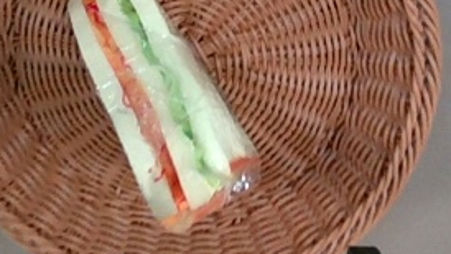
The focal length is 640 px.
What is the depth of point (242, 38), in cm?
39.0
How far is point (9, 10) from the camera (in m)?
0.40
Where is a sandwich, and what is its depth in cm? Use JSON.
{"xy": [190, 152], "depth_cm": 31.0}
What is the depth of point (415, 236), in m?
0.44
